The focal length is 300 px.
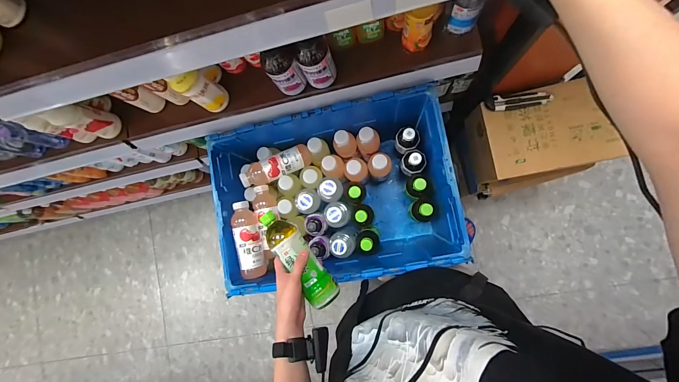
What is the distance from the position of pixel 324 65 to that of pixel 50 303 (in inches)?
88.94

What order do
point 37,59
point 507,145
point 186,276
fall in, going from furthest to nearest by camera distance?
point 186,276
point 507,145
point 37,59

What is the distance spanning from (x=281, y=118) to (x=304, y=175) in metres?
0.16

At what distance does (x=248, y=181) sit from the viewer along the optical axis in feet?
2.66

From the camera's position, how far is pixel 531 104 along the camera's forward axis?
0.77 meters

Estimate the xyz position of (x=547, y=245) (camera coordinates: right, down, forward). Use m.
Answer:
(0.888, 0.233, 1.287)

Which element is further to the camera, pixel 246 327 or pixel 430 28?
pixel 246 327

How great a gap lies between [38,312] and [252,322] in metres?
1.38

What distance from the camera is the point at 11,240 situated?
74.58 inches

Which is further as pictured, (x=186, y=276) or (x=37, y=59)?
(x=186, y=276)

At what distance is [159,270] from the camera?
63.55 inches

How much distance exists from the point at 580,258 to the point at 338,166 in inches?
45.27

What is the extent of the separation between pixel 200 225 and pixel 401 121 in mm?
1258

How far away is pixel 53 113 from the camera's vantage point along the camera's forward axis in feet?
2.11

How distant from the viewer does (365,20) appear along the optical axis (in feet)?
1.40

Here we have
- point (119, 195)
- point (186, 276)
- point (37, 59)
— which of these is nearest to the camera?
point (37, 59)

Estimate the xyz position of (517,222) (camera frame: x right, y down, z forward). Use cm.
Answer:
(76.7, 13.6, 129.8)

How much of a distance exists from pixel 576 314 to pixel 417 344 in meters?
1.31

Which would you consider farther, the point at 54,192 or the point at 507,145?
the point at 54,192

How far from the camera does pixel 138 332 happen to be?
164.5cm

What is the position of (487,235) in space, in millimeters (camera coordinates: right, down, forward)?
(654, 197, 1333)

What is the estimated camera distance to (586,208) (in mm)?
1256

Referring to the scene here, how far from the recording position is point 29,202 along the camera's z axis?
51.99 inches
